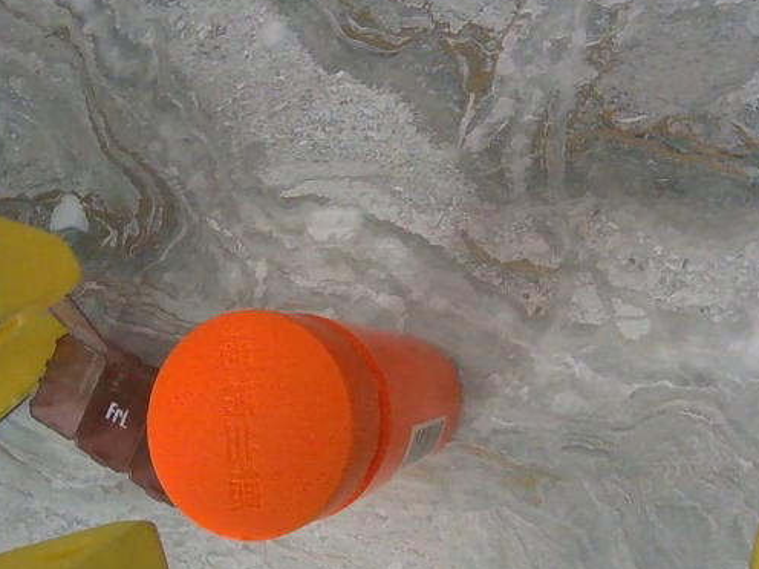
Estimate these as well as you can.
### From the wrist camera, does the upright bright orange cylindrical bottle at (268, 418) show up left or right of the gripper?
left

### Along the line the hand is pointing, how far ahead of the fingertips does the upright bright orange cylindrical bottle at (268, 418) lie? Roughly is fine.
38 millimetres

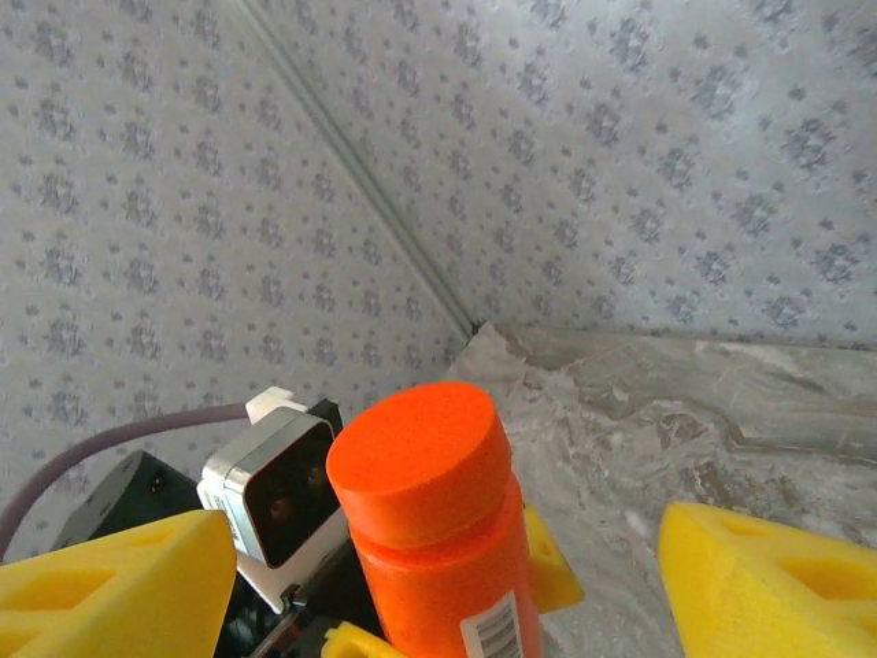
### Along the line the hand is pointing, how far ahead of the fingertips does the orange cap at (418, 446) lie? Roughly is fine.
47 millimetres

